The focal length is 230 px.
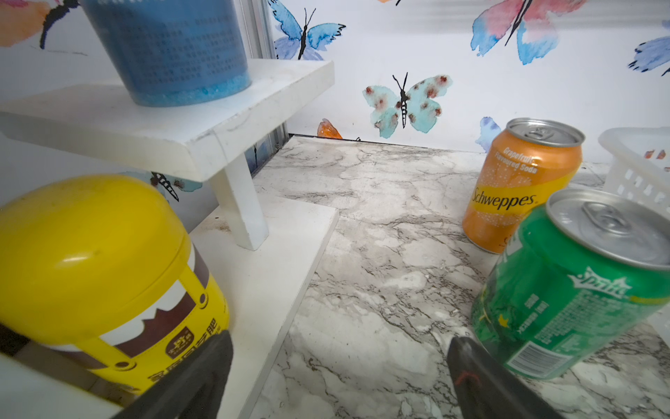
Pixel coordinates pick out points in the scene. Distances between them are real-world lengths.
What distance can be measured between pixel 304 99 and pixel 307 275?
0.465 ft

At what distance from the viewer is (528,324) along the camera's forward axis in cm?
13.5

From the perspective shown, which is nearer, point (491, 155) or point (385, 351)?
point (385, 351)

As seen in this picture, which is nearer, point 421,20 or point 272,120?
point 272,120

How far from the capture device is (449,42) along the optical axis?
367 millimetres

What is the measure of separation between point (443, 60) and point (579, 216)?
35.3 cm

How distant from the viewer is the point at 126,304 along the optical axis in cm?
10.5

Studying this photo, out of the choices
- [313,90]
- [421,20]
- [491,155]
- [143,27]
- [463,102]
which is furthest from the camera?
[463,102]

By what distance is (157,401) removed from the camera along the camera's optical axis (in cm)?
6.3

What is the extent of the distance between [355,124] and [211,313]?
41.4 centimetres

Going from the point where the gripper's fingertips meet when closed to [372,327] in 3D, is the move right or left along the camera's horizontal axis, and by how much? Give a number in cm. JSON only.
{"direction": "right", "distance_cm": 2.8}

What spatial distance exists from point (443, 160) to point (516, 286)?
29.7 cm

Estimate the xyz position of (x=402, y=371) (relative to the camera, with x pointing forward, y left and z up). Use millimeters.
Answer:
(172, -47, -108)

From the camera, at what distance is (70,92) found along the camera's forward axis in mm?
147

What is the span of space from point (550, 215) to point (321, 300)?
17.2 centimetres

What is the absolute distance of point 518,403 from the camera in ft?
0.198

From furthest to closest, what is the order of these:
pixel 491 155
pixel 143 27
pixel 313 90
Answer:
pixel 491 155, pixel 313 90, pixel 143 27

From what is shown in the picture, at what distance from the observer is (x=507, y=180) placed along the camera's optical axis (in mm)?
200

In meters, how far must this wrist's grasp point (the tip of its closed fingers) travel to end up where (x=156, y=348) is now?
0.101

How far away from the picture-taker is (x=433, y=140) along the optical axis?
445 mm

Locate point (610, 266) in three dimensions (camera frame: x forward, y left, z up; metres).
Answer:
(0.103, -0.120, -0.022)

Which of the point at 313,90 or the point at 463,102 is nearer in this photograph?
the point at 313,90

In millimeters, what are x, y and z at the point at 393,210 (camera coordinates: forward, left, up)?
(304, -72, 3)

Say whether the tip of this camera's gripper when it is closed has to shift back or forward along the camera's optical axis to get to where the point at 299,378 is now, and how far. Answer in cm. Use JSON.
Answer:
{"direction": "forward", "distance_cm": 7.5}

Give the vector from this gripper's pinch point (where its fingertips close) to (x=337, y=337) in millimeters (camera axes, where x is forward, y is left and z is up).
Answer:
(95, 1, -44)

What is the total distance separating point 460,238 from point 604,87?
1.090ft

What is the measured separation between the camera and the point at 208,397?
0.085 m
